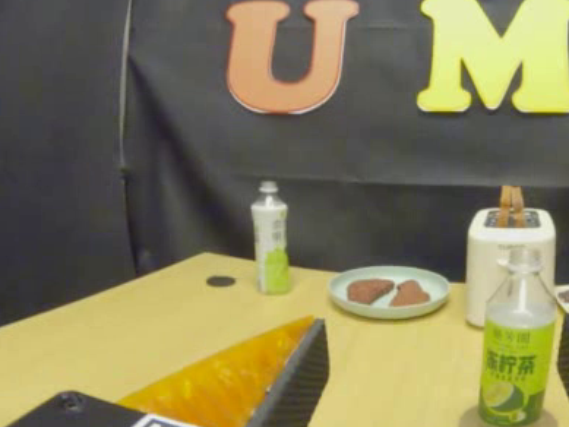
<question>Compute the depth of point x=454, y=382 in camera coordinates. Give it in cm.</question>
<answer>47.4 cm</answer>
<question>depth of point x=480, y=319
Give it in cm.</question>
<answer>60.9 cm</answer>
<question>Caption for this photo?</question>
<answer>A robot gripper reaches over a wooden table with bottled drinks, a dish of brown food and a toaster.</answer>
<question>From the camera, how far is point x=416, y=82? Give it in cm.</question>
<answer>88.7 cm</answer>
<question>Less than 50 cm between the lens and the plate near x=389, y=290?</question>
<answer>no</answer>
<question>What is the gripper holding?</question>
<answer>The gripper doesn't appear to be holding anything.</answer>
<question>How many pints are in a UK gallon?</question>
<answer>Eight pints</answer>
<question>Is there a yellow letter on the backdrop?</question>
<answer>Yes, there is.</answer>
